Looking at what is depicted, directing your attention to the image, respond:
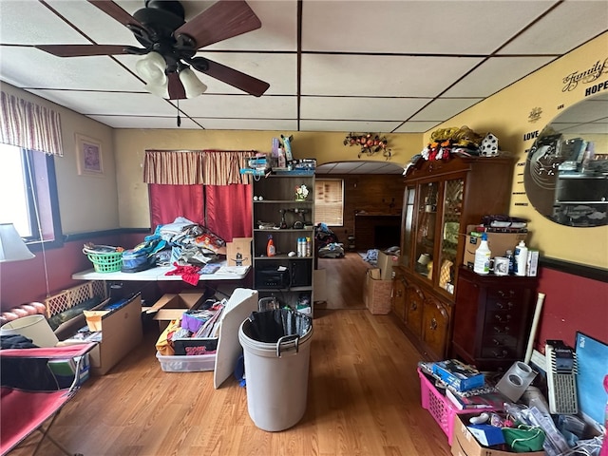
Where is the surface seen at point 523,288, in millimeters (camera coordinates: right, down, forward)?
(1522, 418, 1672)

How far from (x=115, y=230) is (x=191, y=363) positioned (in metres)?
2.01

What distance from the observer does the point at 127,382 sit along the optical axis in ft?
6.46

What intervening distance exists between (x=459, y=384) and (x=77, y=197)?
3.78 meters

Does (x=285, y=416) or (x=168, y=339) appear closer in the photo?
(x=285, y=416)

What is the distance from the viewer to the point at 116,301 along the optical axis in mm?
2635

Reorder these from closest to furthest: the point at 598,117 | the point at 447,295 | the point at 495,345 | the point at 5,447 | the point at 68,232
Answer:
the point at 5,447 → the point at 598,117 → the point at 495,345 → the point at 447,295 → the point at 68,232

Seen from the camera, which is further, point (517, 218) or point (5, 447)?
point (517, 218)

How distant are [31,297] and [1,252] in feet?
2.49

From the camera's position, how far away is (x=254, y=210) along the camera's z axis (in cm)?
290

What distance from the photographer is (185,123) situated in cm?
279

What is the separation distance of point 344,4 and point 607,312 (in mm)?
2088

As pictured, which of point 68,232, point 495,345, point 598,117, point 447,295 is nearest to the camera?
point 598,117

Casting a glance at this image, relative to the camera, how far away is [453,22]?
4.03ft

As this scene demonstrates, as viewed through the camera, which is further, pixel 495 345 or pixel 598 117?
pixel 495 345

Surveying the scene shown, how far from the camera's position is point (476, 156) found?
1843 mm

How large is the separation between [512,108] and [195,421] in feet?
10.8

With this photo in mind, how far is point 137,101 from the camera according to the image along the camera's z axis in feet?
7.27

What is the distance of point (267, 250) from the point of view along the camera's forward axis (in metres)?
3.06

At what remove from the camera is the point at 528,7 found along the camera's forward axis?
114cm

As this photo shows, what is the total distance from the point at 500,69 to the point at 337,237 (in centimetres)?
603

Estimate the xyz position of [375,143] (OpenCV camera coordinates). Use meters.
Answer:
(0.94, -1.10, 3.16)

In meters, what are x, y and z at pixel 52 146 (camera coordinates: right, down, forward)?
(-2.34, -0.76, 2.25)
